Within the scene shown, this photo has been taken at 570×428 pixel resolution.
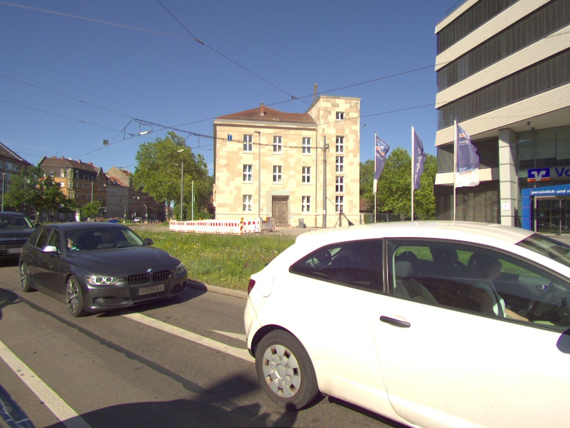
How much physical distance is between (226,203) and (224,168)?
13.0 feet

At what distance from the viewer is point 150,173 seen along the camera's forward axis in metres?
61.7

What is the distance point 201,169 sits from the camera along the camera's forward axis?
224 ft

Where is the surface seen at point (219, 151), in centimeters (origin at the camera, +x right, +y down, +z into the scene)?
(-764, -706, 4143)

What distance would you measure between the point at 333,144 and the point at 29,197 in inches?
2265

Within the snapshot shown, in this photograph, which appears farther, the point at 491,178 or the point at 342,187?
the point at 342,187

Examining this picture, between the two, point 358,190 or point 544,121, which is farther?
point 358,190

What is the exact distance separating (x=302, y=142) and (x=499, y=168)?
872 inches

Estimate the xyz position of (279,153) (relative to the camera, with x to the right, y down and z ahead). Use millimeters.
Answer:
(-745, -7104, 43042)

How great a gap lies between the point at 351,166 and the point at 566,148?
66.7 feet

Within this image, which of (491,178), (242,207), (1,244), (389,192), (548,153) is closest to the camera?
(1,244)

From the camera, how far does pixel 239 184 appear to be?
4184cm

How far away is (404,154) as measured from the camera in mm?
68530

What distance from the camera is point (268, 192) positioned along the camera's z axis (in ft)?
139

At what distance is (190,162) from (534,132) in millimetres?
52555

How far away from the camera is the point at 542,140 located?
1148 inches

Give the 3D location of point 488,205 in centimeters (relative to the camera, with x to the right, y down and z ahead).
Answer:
(1858, -73, 3305)

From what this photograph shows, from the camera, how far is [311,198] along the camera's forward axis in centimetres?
4361

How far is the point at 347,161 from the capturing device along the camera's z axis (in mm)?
42989

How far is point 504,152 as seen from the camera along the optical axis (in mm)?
28769

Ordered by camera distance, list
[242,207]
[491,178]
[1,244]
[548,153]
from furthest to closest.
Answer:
[242,207]
[491,178]
[548,153]
[1,244]

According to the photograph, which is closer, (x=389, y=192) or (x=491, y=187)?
(x=491, y=187)

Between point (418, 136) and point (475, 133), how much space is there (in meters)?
10.7
